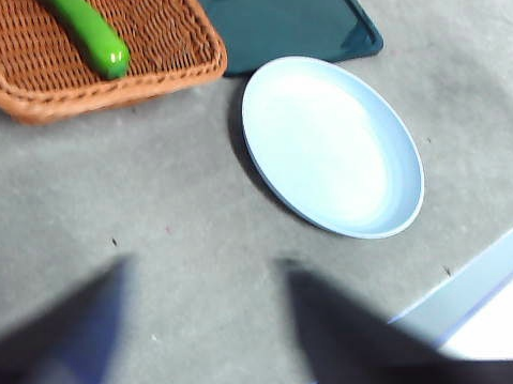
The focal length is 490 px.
### In this picture, the woven wicker basket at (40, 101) is left of the gripper or right?
From what I can see, left.

### If the hand keeps moving straight where it points, how far until the fingertips are level with the woven wicker basket? Roughly is fine.
About 8 in.

